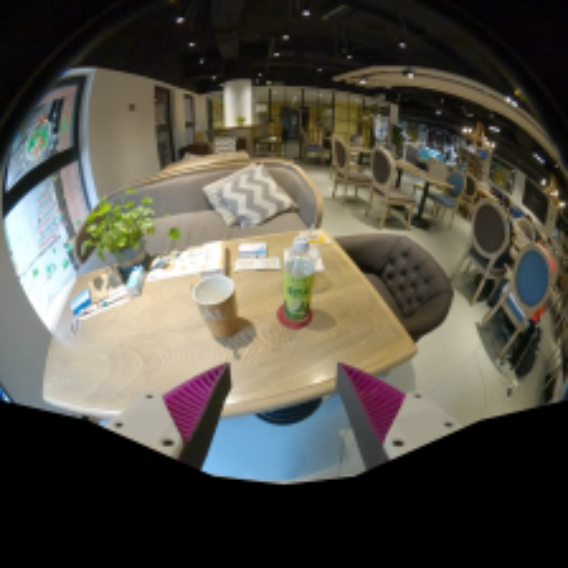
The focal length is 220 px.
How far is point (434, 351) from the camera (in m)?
1.225
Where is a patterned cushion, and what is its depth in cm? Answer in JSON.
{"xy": [249, 196], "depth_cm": 135.1}
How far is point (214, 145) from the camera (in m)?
3.297
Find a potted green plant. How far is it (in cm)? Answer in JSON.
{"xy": [117, 234], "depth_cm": 55.1}
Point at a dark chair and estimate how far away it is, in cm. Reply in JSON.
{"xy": [406, 275], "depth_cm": 93.3}
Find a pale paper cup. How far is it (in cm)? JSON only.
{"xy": [219, 305], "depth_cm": 41.8}
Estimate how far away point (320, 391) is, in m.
0.411
